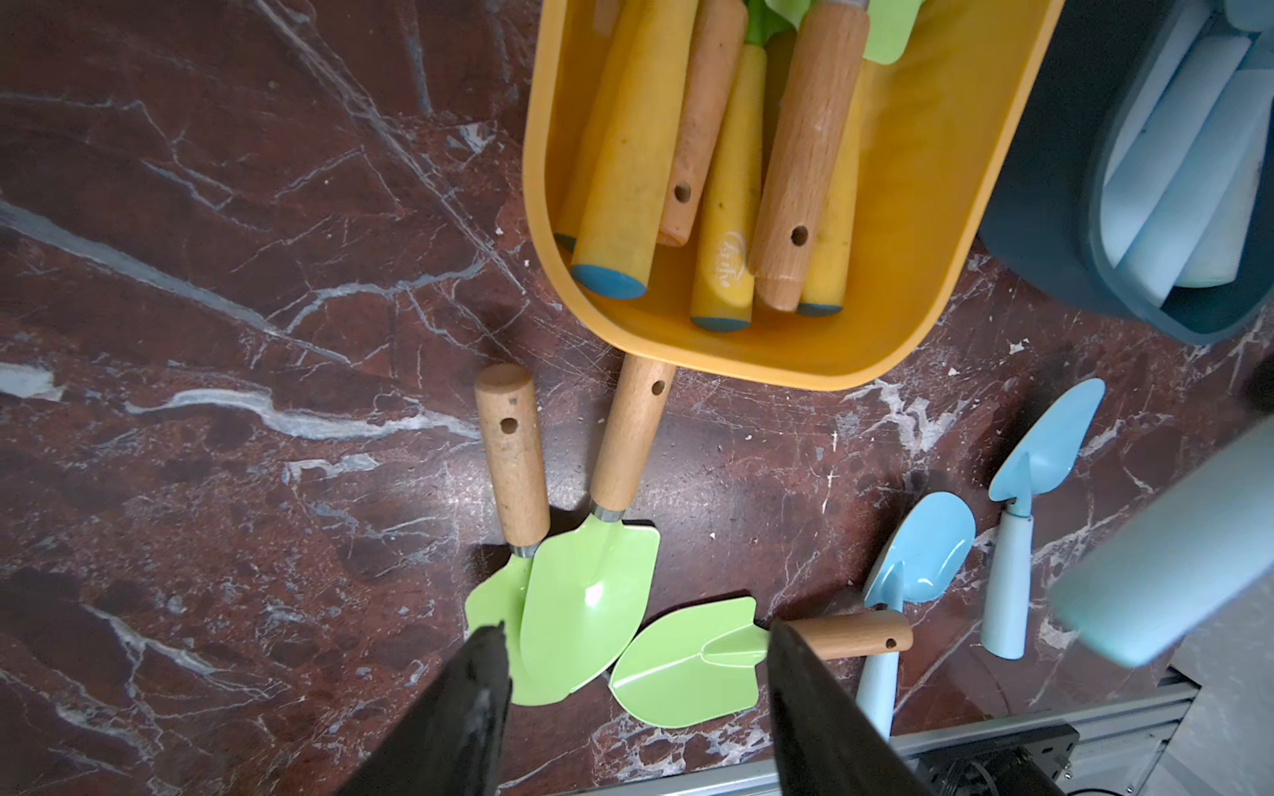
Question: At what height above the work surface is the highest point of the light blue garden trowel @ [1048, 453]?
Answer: 2.9 cm

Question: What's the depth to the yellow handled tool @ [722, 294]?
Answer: 17.6 cm

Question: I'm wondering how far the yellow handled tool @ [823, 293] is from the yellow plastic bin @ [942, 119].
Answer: 7.9 cm

